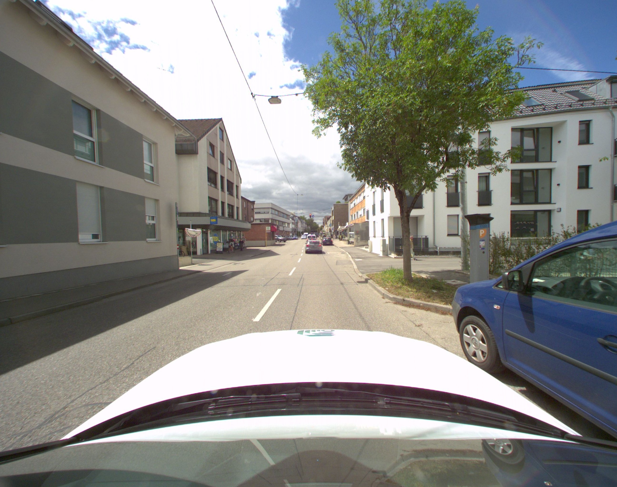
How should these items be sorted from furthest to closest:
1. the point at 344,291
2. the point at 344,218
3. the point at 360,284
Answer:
the point at 344,218 > the point at 360,284 > the point at 344,291

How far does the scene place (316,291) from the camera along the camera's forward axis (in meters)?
7.08

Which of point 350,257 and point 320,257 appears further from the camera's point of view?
point 320,257

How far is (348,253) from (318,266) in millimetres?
9913

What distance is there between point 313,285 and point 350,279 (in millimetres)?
1859

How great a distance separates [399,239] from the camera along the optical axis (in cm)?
1751

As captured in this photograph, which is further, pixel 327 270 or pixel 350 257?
pixel 350 257

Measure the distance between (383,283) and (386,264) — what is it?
6421mm

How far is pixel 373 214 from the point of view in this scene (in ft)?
77.5

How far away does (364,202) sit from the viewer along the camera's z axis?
1526 inches

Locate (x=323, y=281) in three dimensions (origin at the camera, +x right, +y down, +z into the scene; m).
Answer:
(0.41, 1.47, 8.77)

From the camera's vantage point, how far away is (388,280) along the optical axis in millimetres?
7817

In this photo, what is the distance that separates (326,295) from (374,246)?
18098mm

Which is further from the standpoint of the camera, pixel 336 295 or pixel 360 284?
pixel 360 284

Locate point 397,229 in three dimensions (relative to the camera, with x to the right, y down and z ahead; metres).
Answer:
(7.02, -1.02, 19.19)

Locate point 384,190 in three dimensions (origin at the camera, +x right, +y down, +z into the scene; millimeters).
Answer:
(2297, -1633, 7394)

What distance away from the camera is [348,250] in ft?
96.4

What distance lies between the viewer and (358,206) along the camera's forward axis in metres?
44.3

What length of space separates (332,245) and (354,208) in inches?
501

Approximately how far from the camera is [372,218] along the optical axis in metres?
24.0

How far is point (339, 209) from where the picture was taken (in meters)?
71.9

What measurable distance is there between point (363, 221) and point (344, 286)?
3362 centimetres

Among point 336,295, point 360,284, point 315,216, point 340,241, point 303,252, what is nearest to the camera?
point 336,295
